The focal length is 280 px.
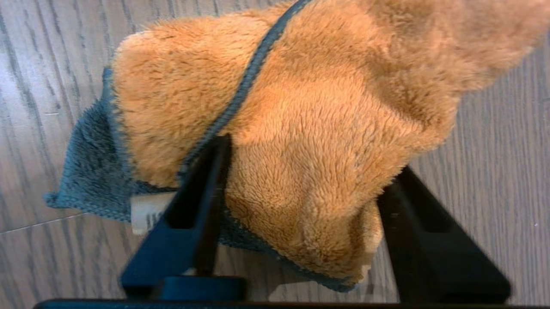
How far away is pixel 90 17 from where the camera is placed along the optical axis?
11.8cm

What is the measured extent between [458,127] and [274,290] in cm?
15.2

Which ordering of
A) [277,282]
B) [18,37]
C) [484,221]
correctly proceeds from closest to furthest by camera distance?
[18,37], [277,282], [484,221]

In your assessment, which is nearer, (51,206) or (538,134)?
(51,206)

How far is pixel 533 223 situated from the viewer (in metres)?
0.20

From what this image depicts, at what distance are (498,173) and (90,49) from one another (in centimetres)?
25.2

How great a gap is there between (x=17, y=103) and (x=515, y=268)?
316mm

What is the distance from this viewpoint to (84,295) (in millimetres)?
125

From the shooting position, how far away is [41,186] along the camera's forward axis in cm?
11.9

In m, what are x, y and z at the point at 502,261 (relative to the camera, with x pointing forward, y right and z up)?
(0.192, 0.165, -0.076)

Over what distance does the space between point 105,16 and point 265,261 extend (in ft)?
0.46

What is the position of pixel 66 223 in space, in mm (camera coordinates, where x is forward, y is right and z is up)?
(122, -93, -31)

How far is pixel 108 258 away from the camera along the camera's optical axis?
127 millimetres

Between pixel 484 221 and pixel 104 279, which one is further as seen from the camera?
pixel 484 221

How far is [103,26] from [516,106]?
254 mm

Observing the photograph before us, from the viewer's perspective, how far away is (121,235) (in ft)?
0.42

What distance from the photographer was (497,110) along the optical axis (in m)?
0.18

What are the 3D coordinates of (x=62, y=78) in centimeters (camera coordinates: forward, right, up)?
(11.8, -9.1, 3.3)

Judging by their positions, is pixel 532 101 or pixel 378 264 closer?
pixel 378 264

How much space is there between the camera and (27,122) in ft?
0.38

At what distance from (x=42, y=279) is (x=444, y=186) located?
22.3cm

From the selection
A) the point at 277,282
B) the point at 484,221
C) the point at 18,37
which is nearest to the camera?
the point at 18,37

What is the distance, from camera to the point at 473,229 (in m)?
0.18
